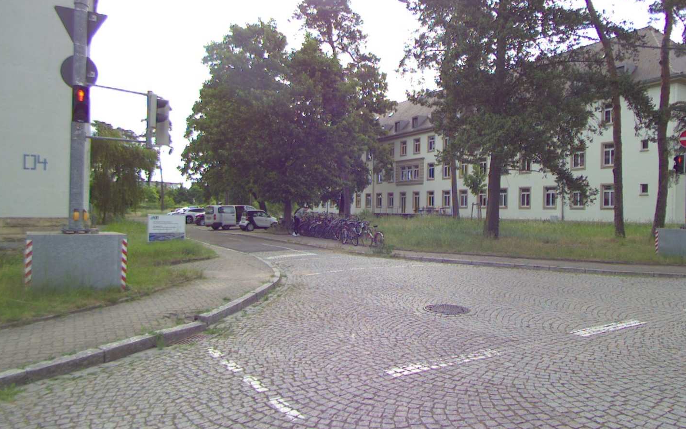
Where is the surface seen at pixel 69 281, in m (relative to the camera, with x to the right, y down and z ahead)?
(-4.33, 1.02, 7.63)

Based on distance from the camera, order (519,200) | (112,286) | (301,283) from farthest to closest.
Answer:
(519,200), (301,283), (112,286)

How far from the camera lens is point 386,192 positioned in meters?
69.7

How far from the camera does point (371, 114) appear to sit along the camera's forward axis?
67089 millimetres

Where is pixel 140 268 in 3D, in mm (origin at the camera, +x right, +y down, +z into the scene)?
(-4091, 1033, 9705)

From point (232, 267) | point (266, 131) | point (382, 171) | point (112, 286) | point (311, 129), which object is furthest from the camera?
point (382, 171)

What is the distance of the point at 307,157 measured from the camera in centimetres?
3236

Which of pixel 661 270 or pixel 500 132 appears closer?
pixel 661 270

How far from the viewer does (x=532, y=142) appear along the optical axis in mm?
16387

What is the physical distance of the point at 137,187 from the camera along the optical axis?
1389 inches

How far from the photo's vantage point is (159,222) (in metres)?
17.6

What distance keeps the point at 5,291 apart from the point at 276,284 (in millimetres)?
4761

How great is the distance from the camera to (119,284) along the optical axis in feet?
26.4

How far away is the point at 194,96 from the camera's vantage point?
57.0 m

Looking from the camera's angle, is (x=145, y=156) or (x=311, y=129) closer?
(x=311, y=129)

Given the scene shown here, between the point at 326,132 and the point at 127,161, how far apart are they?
1641 cm

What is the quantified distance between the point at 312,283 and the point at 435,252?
687 cm

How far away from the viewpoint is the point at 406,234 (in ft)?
68.3

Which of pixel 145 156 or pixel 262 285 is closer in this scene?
pixel 262 285

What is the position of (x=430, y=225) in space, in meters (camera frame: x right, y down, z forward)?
(4.34, 0.52, 23.43)

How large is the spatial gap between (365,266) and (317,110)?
62.9 ft

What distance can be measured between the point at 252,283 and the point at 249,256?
5683 millimetres

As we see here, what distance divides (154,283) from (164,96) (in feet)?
11.1
